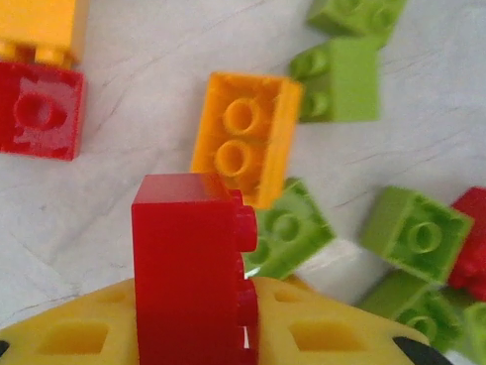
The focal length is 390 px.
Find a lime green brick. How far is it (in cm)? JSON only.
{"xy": [338, 70], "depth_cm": 14.4}
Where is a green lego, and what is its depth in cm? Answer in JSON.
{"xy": [417, 233], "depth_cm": 16.8}
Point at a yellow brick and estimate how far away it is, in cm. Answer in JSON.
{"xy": [250, 110], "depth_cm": 14.5}
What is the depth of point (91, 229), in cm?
16.2
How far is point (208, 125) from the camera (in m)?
0.153
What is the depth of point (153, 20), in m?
0.163
